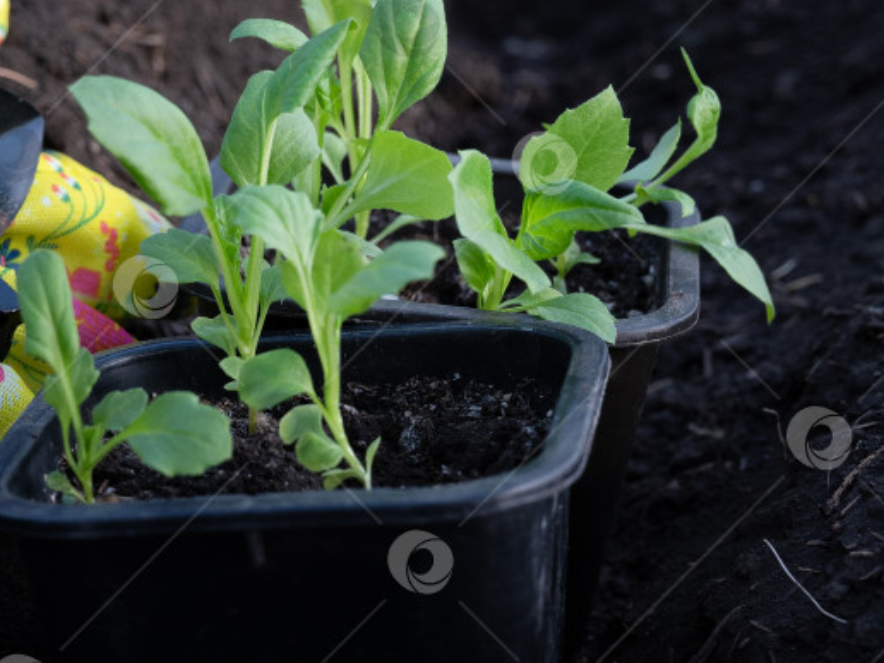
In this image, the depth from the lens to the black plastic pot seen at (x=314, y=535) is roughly 339 mm.
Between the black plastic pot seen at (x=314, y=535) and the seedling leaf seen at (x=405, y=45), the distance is 101 mm.
